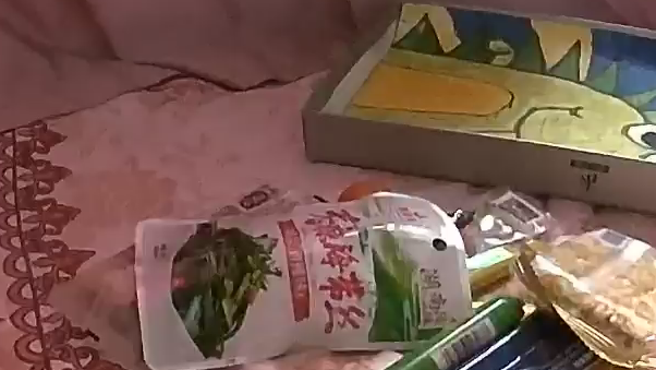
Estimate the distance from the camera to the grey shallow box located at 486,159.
46.8 cm.
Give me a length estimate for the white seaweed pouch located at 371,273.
15.6 cm.
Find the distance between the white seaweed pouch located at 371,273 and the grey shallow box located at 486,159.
14.8 cm.
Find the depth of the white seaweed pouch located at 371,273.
37.3 cm.
